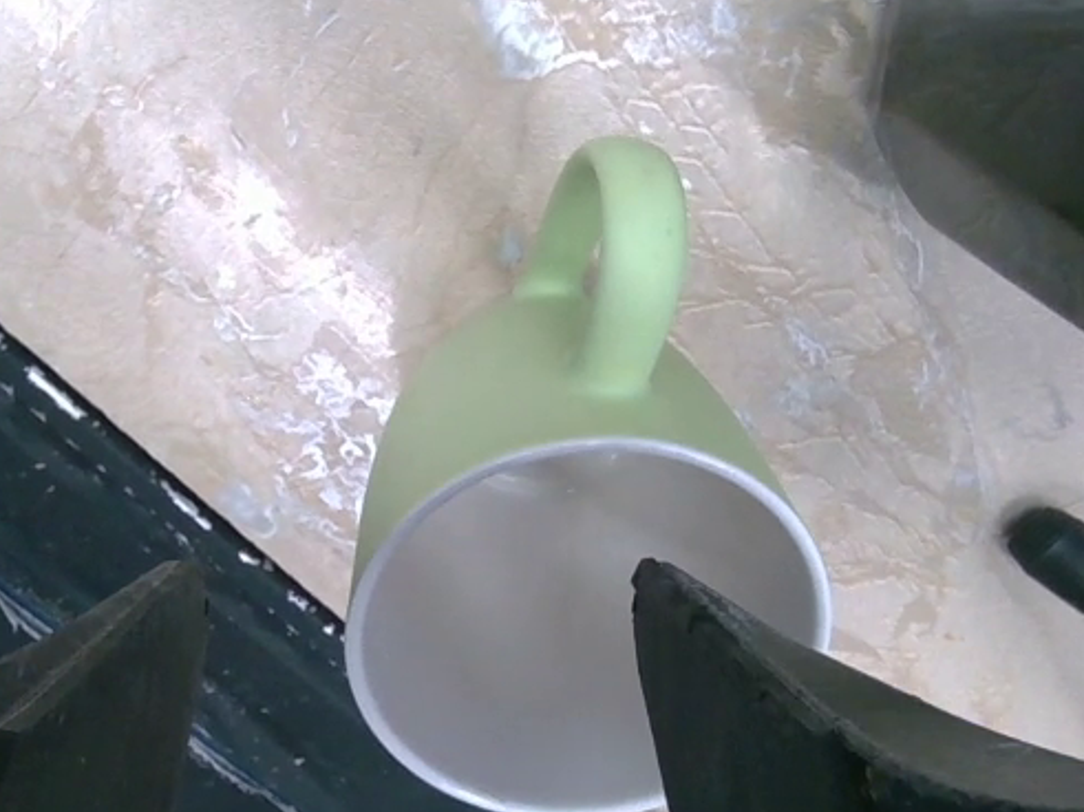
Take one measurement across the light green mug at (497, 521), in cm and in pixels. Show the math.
True span ≈ 6.8 cm
Edge pixels: (353, 575), (744, 431)
Span in pixels = √((744 - 353)² + (575 - 431)²) = 417 px
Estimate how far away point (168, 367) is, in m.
0.246
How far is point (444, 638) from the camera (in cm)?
18.7
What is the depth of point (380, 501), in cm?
16.2
